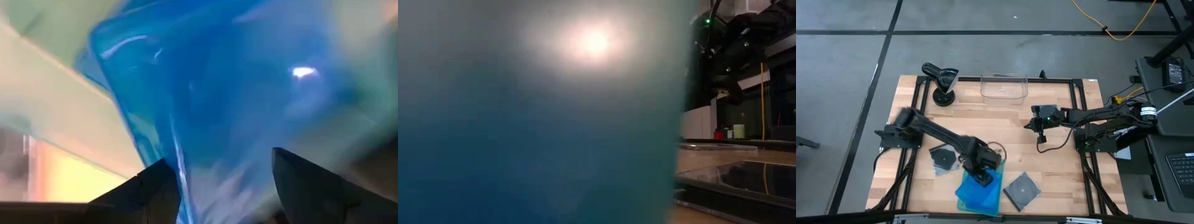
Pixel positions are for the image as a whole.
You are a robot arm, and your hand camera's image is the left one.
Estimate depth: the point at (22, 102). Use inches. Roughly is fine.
7
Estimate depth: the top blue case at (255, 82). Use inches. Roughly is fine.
8
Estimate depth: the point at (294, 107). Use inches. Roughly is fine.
9
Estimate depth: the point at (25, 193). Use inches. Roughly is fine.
8
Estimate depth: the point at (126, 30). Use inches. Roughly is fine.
6
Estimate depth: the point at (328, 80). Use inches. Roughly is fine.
9
